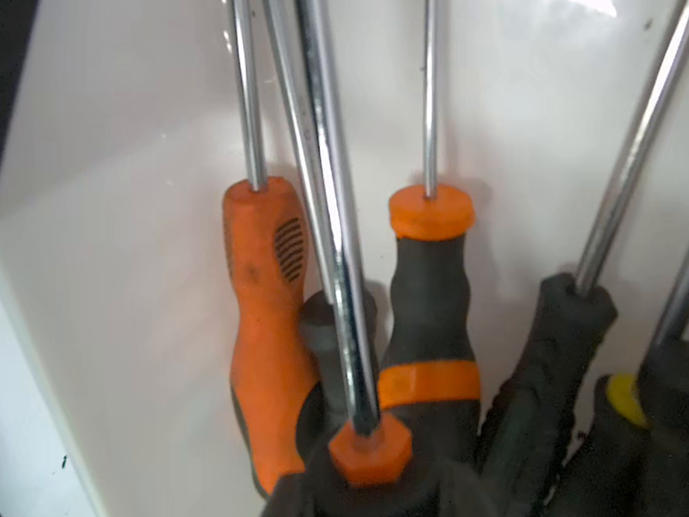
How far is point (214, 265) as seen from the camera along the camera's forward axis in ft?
0.475

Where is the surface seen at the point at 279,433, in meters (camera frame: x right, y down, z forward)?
(-0.017, 0.044, 0.150)

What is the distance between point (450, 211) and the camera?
111 millimetres

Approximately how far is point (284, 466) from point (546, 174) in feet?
0.338

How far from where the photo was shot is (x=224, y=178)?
13.7cm

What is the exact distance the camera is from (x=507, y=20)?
0.095 metres

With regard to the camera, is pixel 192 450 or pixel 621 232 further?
pixel 192 450

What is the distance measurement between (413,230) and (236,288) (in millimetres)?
51

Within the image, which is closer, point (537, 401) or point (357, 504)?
point (357, 504)

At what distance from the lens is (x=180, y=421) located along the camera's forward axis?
15.5 cm

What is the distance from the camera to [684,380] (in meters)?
0.085

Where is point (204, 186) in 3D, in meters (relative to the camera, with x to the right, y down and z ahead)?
(-0.035, -0.018, 0.134)

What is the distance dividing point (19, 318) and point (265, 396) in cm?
6.3

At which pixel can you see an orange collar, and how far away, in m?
(371, 454), 0.083 m

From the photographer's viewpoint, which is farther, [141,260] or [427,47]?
[141,260]

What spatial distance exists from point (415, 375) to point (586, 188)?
0.051 meters

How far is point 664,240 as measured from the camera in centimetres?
9.6

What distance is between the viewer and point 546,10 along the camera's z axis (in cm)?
9.1
